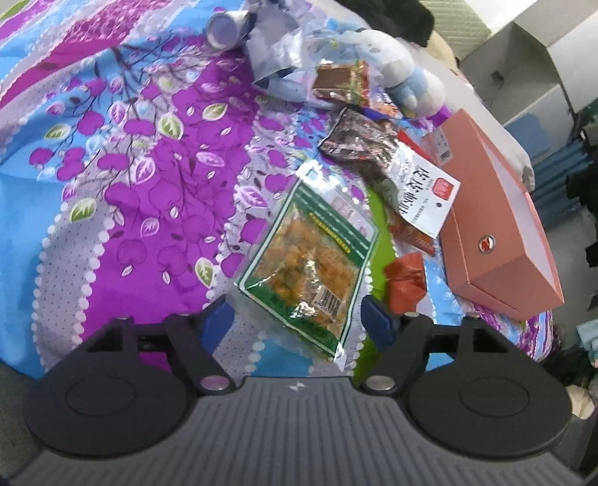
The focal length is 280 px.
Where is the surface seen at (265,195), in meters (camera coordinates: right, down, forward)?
(-0.028, -0.033, 0.230)

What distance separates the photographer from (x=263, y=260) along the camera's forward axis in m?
0.197

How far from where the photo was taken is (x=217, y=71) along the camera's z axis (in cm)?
26.2

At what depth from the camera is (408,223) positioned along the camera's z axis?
1.103 feet

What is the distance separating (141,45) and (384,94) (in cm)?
37.7

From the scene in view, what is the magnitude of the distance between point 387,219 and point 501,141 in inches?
36.54

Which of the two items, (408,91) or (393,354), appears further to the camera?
(408,91)

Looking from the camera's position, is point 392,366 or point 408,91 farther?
point 408,91

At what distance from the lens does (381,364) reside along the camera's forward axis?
6.8 cm

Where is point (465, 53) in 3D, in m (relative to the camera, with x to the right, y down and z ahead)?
(1.295, -1.408, 1.539)

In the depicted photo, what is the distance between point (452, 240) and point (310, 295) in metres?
0.262

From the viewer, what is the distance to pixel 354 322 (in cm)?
23.0

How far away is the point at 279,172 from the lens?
24.8 centimetres

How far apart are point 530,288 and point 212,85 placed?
0.504 metres

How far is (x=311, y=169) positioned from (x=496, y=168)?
1.622 ft

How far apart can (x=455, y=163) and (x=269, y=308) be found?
38.4cm

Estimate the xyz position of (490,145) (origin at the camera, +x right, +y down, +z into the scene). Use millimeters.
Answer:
(397, -185, 459)

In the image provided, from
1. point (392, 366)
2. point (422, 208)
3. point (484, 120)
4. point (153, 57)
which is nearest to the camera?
point (392, 366)

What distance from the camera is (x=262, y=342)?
18.6 centimetres

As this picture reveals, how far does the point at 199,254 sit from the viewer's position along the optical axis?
0.183 m

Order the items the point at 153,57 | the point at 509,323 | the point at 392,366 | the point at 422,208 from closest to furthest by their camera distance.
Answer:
the point at 392,366
the point at 153,57
the point at 422,208
the point at 509,323

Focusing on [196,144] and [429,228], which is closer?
[196,144]

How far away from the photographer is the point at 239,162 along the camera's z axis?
0.233 m
